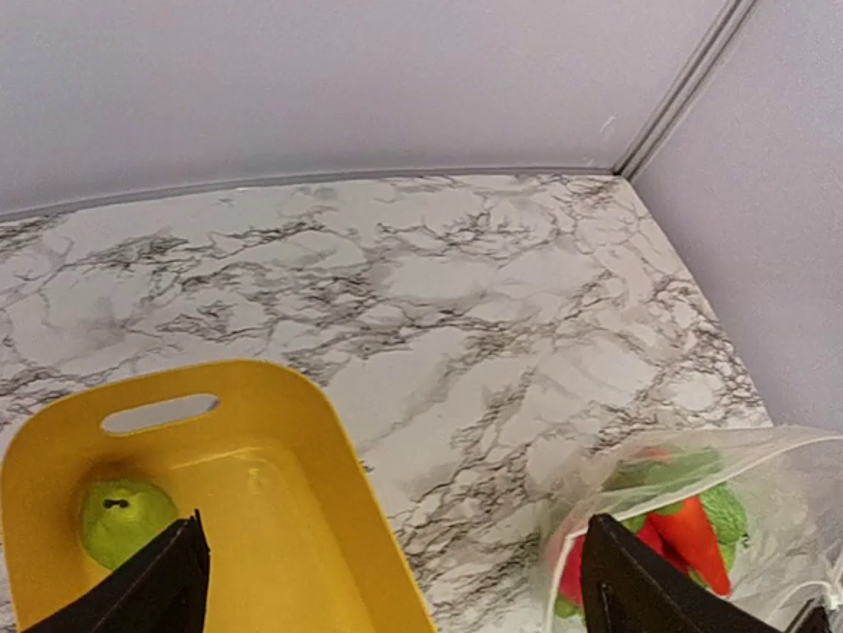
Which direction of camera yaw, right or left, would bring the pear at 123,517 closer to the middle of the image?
left

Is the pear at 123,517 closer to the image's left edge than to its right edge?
yes

